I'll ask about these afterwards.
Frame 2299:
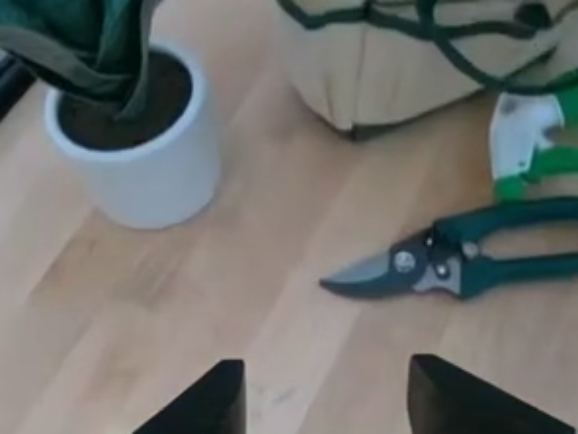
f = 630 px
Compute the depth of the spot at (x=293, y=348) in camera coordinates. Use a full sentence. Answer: The z-distance from the camera to the spot at (x=293, y=348) is 351 mm.
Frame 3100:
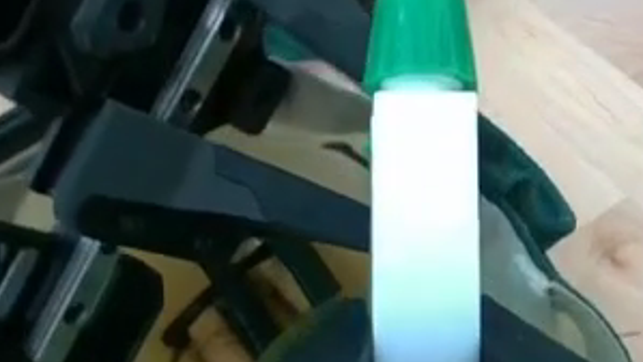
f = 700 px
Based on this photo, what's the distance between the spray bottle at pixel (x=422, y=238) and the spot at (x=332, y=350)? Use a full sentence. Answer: As the crow flies, the spray bottle at pixel (x=422, y=238) to the spot at (x=332, y=350) is 18 mm.
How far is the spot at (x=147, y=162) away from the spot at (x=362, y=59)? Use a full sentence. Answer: From the spot at (x=147, y=162) to the spot at (x=362, y=59) it is 47 mm.
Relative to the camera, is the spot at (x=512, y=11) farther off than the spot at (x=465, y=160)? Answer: Yes
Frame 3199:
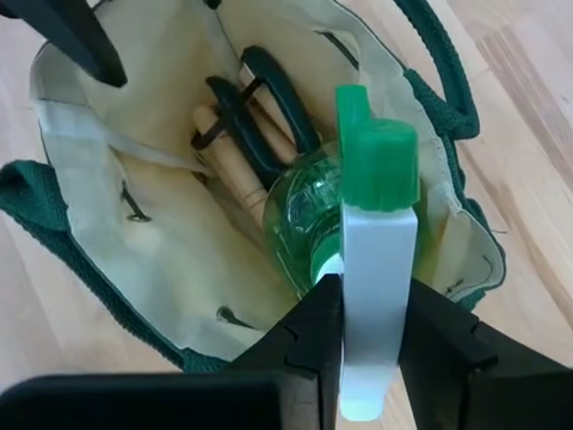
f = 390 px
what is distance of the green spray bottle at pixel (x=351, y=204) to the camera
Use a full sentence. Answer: The distance from the camera to the green spray bottle at pixel (x=351, y=204) is 83 mm.
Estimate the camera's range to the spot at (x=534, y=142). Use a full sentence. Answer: Measured from the camera, the spot at (x=534, y=142) is 242 mm away.
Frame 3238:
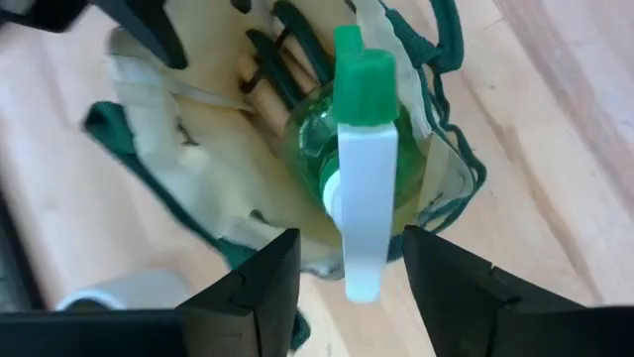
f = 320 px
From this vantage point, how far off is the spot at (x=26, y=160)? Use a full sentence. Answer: The camera is separated from the spot at (x=26, y=160) by 361 mm.
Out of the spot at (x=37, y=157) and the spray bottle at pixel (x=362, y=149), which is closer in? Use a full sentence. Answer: When the spot at (x=37, y=157) and the spray bottle at pixel (x=362, y=149) are compared by distance to the camera, the closer is the spray bottle at pixel (x=362, y=149).
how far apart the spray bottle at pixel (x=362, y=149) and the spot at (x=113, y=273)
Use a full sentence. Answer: The direct distance between the spray bottle at pixel (x=362, y=149) and the spot at (x=113, y=273) works out to 352 mm.
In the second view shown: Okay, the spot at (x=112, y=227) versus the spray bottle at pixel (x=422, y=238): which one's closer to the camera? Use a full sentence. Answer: Comparing the spot at (x=112, y=227) with the spray bottle at pixel (x=422, y=238), the nearer to the camera is the spray bottle at pixel (x=422, y=238).
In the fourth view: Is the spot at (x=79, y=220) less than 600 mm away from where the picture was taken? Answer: Yes
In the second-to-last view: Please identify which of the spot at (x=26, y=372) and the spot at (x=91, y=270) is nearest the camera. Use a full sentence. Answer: Between the spot at (x=26, y=372) and the spot at (x=91, y=270), the one that comes first in depth is the spot at (x=91, y=270).
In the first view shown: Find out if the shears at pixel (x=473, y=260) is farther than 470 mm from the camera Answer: No
